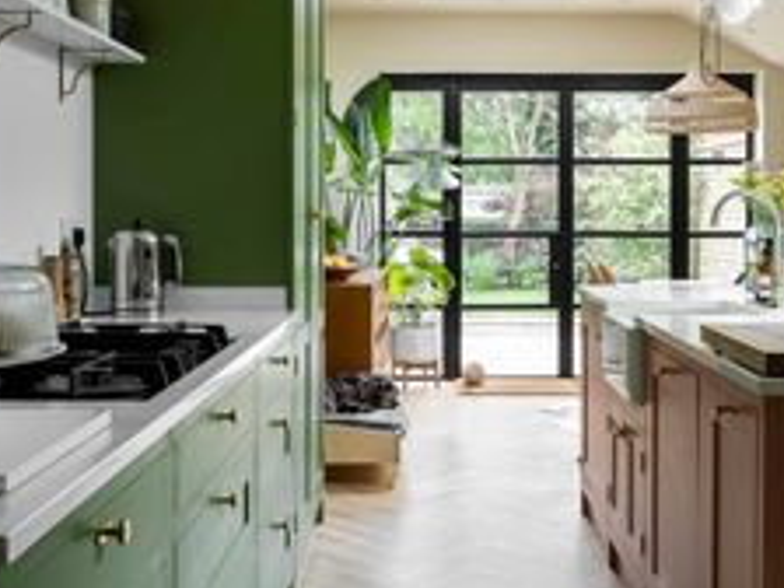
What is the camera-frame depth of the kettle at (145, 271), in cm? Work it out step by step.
Edge pixels: (145, 227), (145, 316)
Actual span across the view ~ 26.1 cm
Apparent span = 316 - 227 = 89 px
Focal length ~ 1050 px
Depth = focal length * actual span / apparent span = 1050 * 26.1 / 89 = 307.9 cm
